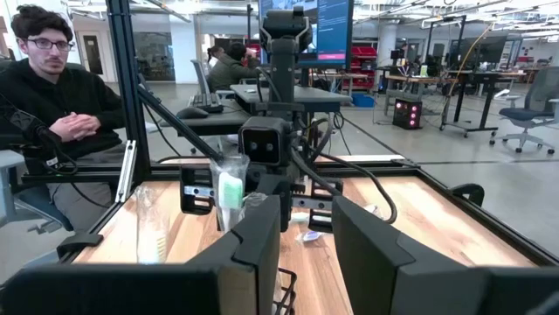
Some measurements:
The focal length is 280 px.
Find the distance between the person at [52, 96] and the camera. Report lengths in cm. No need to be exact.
Roughly 125 centimeters
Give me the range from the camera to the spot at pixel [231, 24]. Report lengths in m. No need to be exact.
Roughly 4.62 meters
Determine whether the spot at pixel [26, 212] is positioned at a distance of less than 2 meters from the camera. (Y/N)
Y
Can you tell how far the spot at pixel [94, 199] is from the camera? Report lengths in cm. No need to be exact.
Roughly 83 centimeters
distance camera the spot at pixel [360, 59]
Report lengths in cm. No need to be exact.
Roughly 513 centimeters
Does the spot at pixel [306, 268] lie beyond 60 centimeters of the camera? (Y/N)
N
